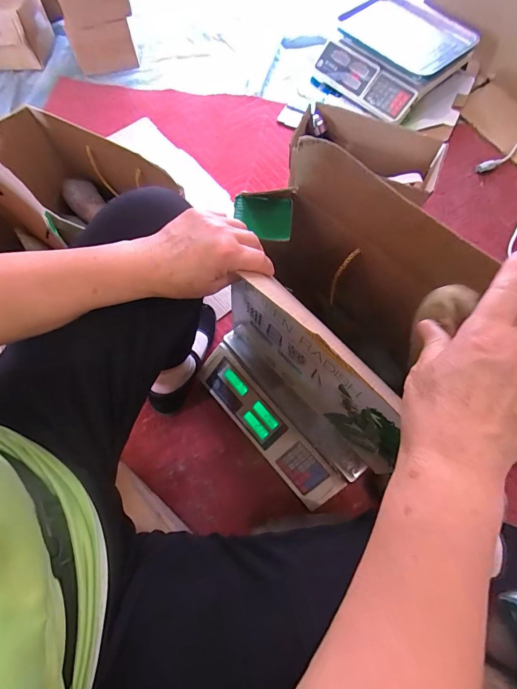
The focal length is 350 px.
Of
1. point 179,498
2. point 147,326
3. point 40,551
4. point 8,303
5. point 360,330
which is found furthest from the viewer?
point 179,498

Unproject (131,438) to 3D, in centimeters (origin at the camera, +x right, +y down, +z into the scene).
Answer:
(-24.7, 18.3, 69.0)

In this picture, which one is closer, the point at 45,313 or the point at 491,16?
the point at 45,313

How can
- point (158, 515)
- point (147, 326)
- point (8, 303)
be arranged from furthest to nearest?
1. point (158, 515)
2. point (147, 326)
3. point (8, 303)

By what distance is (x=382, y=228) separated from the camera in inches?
15.34

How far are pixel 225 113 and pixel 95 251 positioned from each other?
91.7 centimetres

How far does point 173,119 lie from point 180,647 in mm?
1171

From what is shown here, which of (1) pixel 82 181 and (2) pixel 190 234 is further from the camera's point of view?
(1) pixel 82 181

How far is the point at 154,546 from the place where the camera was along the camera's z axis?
381 mm

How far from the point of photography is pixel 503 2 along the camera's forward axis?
1329 millimetres

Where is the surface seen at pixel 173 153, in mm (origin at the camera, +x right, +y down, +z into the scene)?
(-234, -526, 966)

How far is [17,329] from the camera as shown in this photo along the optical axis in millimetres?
307

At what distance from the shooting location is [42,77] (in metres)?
1.123

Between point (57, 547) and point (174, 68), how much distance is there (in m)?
1.290

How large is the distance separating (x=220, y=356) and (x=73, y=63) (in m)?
1.205

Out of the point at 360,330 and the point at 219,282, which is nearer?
the point at 219,282

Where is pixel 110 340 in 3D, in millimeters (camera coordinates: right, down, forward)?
(-156, -5, 375)

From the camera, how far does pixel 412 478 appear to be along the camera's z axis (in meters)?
0.189

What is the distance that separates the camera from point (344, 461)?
580 mm

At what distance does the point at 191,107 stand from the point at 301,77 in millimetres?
353

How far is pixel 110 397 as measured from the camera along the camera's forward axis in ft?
1.288

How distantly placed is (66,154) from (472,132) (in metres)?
1.074

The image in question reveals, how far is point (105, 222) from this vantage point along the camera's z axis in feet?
1.217
